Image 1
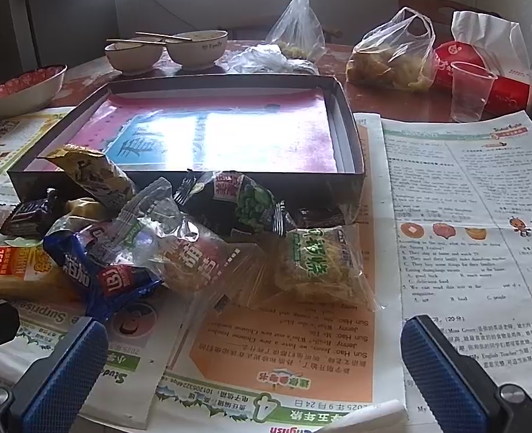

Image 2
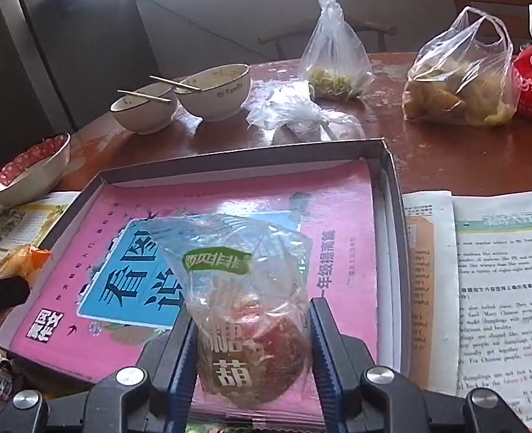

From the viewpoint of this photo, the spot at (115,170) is 36 centimetres away.
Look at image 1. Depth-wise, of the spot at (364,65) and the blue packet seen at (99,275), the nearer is the blue packet seen at (99,275).
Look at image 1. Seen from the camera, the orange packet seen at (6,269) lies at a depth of 19 centimetres.
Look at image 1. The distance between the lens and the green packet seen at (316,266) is 19 centimetres.
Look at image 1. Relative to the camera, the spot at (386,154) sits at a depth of 34 centimetres.
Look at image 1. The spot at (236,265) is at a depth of 19 centimetres.
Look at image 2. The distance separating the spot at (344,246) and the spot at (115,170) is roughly 26 centimetres.
